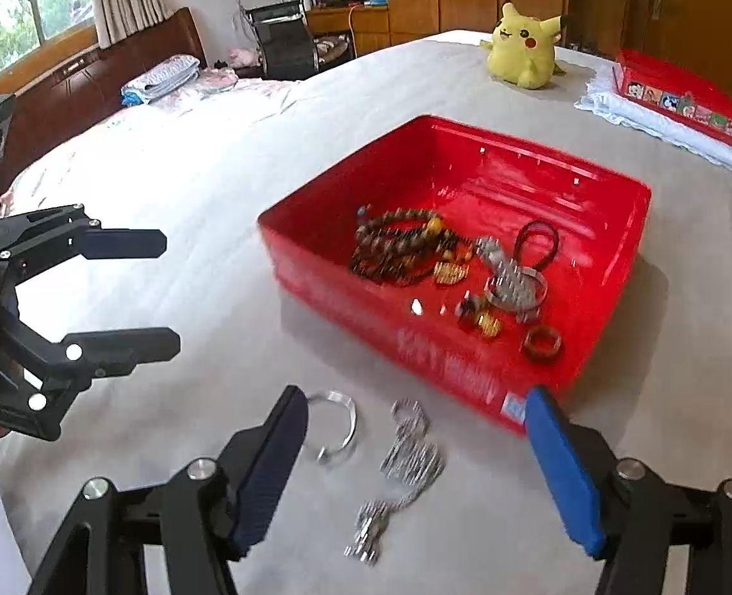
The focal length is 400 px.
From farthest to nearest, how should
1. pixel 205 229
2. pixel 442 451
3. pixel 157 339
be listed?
pixel 205 229 > pixel 442 451 > pixel 157 339

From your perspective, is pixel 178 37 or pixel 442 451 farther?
pixel 178 37

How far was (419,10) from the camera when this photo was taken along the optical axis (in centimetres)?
190.1

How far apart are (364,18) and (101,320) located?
2.613 m

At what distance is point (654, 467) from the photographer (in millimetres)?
181

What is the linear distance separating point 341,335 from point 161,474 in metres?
0.170

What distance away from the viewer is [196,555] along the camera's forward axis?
5.4 centimetres

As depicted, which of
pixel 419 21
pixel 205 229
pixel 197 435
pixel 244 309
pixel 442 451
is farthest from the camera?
pixel 419 21

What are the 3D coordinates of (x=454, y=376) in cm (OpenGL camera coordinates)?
(5.1, -4.6, -22.2)

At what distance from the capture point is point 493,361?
18.7 centimetres

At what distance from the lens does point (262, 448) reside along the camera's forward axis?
0.089 meters

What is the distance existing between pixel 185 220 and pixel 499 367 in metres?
0.394

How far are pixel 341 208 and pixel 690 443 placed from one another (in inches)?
13.60

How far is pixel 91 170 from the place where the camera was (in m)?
1.492

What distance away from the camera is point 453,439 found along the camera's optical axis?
22.5 centimetres

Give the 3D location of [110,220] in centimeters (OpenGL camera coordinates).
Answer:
(-37.2, 10.8, -47.1)

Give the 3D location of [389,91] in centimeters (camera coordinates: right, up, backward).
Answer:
(3.2, 36.0, -62.3)

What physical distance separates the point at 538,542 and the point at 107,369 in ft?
0.756

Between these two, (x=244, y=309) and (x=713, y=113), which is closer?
(x=244, y=309)

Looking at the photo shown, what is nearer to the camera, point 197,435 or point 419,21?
point 197,435

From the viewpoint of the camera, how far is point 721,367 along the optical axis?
211 mm

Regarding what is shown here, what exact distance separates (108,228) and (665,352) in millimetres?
385

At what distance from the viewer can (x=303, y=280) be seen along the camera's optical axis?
28.8 centimetres
